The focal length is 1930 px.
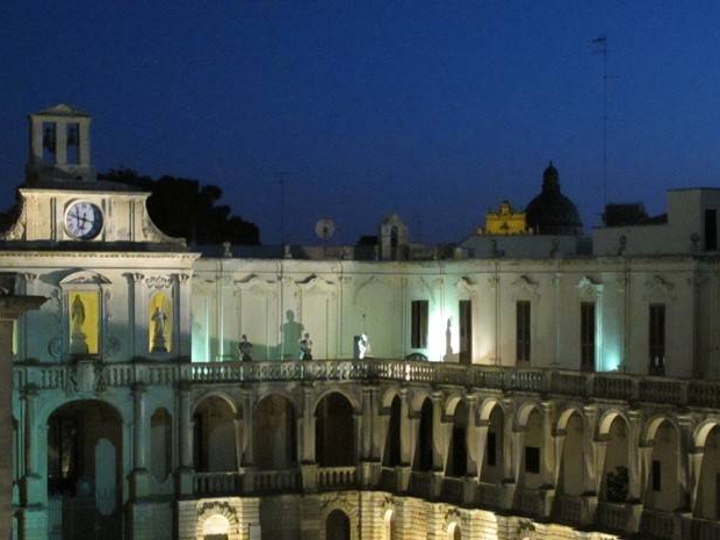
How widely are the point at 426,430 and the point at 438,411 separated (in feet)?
13.2

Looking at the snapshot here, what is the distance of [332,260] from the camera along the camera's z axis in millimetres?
79653

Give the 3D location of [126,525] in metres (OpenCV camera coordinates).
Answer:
(-8.75, 9.56, 72.21)

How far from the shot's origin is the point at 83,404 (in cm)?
7380

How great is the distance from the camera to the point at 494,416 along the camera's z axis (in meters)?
74.1

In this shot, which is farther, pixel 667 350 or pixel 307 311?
pixel 307 311

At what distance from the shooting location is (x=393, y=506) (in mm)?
75801

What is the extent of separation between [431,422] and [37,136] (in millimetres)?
19433

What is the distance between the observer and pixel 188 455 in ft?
239

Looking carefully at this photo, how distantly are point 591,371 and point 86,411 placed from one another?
64.7 ft

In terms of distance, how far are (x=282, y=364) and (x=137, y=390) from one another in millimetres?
6569

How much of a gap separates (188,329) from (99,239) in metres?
5.00

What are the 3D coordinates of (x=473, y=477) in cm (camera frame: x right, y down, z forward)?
(423, 777, 7194)

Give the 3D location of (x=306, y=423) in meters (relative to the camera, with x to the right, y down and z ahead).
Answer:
(-2.12, 6.03, 75.79)

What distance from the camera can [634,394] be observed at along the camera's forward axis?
64049 millimetres

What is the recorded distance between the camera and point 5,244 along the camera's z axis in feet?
229

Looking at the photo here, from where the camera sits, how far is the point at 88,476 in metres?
73.3

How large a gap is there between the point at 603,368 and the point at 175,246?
16.7 meters

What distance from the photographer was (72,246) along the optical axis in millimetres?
70489
